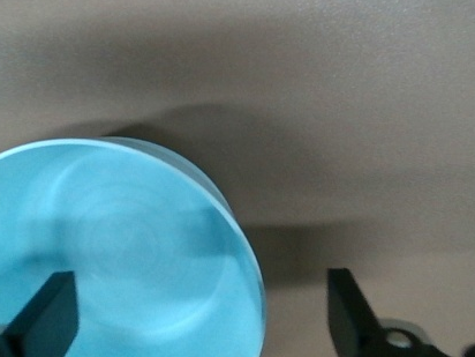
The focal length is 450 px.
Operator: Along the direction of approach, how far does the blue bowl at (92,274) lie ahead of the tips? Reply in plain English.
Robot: Around 32 mm forward.
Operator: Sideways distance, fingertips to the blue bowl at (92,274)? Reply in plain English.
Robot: For the blue bowl at (92,274): 51 mm left.
